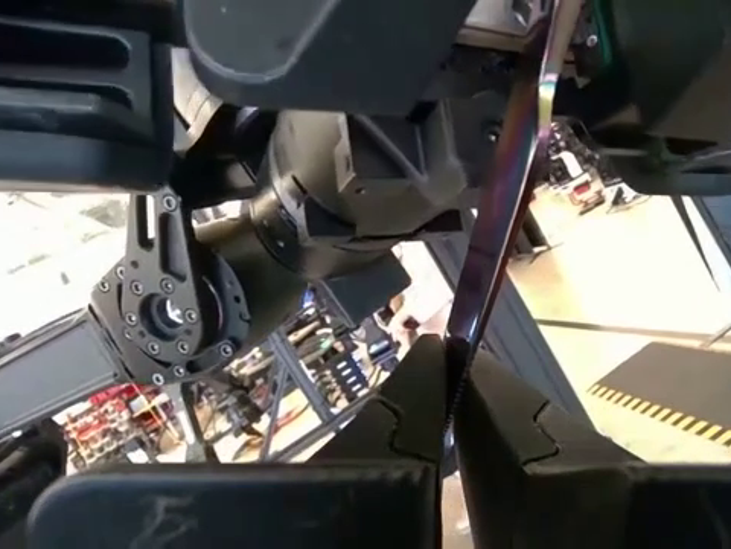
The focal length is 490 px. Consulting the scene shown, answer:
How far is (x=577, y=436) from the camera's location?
6.1 centimetres

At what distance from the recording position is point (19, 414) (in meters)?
0.278

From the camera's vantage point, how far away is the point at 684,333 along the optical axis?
2.706 metres

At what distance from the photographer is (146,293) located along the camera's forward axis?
0.206 m

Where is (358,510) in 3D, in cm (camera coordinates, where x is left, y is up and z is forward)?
(0.0, -1.7, 3.5)

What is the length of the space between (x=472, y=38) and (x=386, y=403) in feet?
0.253

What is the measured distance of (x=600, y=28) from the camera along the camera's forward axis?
106 mm

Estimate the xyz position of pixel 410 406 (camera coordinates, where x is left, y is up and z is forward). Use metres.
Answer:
(-0.007, -0.019, 0.072)

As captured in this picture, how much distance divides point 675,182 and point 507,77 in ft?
0.187

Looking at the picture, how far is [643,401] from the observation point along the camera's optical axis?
7.414 ft

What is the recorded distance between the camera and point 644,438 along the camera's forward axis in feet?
6.528

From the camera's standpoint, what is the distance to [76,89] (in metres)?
0.074

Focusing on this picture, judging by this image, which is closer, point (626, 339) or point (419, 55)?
point (419, 55)

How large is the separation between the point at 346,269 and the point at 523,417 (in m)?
0.144

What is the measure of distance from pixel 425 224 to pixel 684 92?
0.085 metres

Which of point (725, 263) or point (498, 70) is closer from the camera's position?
point (498, 70)

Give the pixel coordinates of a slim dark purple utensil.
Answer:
[504,183]

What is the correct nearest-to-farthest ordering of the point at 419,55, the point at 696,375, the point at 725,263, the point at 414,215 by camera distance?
the point at 419,55 < the point at 414,215 < the point at 725,263 < the point at 696,375
